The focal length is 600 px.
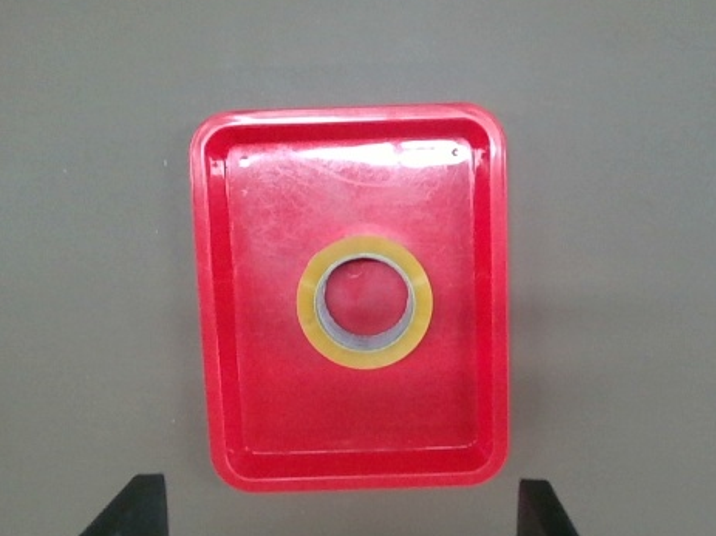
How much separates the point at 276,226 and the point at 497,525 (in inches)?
13.77

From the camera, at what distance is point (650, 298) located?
1.735ft

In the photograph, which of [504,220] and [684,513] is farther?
[684,513]

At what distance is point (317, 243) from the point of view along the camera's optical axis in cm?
53.9

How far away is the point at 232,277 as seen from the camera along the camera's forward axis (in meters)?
0.54

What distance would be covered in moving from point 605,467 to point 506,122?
0.33 meters

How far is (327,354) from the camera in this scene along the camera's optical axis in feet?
1.63

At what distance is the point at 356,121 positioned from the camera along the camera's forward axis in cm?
50.0

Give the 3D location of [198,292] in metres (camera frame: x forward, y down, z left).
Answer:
(0.519, 0.021, 0.136)

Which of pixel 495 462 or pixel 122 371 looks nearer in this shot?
pixel 495 462

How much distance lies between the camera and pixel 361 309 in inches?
21.36

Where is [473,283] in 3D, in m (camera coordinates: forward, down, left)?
(0.534, 0.014, -0.104)

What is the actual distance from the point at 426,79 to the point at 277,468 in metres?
0.37

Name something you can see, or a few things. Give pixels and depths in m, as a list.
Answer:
- tray [257,403]: 0.556 m
- tape [418,305]: 0.493 m

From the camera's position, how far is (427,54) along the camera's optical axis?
1.698 ft

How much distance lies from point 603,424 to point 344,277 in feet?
0.91

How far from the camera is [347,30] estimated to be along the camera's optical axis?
0.52 m
